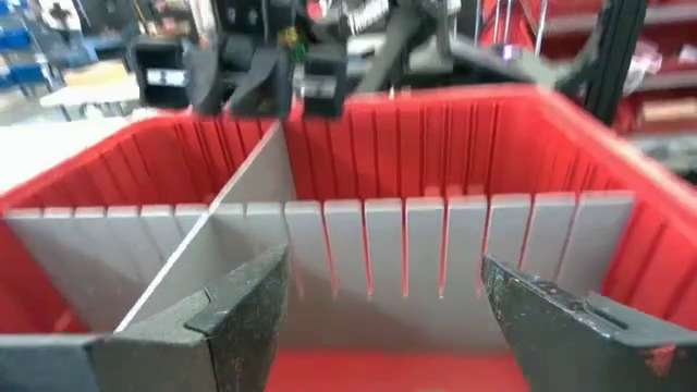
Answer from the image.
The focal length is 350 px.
**How far is the grey dividers at (359, 256) from where the picture was taken?**
That's 298mm.

**Between the spot at (375, 170) and the spot at (620, 236), which is nearer the lens?**
Closer: the spot at (620, 236)

**Between the spot at (138, 163) and the spot at (58, 273), which is nearer the lens?**
That's the spot at (58, 273).

**What's the distance to the spot at (387, 36) from the camera position?**
That's 588mm.

**What is the distance between the camera and the spot at (237, 57)?**
Estimated at 319mm.

